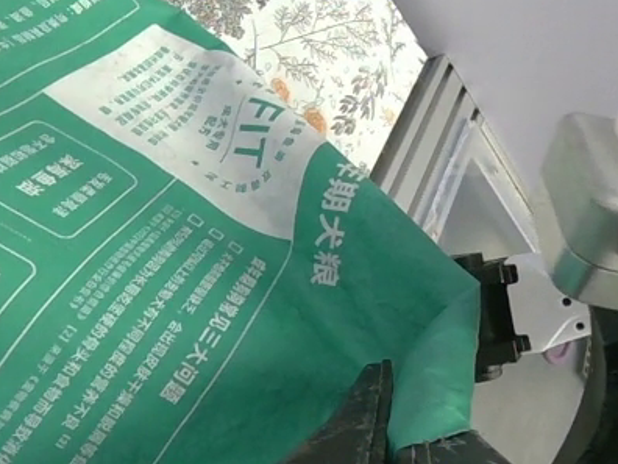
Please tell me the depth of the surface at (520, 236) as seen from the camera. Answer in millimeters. 781 mm
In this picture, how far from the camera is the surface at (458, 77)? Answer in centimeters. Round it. 73 cm
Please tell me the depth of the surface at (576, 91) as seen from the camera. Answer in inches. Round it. 27 in
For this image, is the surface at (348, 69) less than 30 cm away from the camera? no
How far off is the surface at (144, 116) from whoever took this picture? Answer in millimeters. 182 mm
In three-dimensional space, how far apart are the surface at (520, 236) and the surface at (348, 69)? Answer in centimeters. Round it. 32 cm
